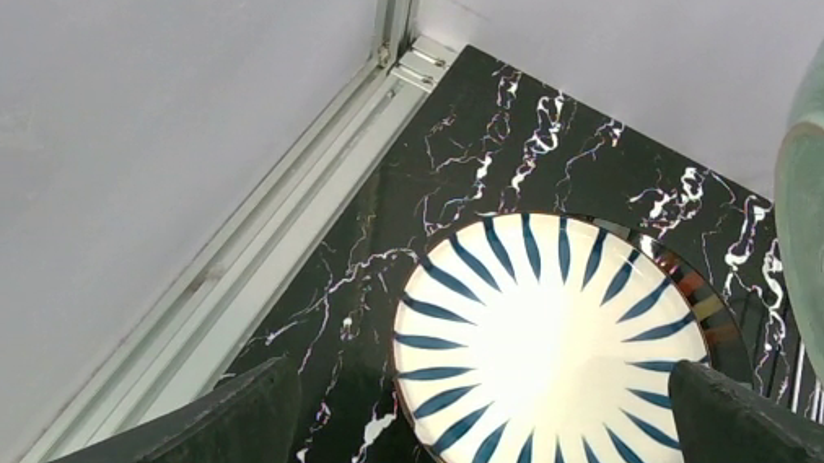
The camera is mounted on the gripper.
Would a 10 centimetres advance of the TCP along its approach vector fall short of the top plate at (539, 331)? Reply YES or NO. YES.
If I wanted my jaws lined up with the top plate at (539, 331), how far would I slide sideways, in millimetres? right by 28
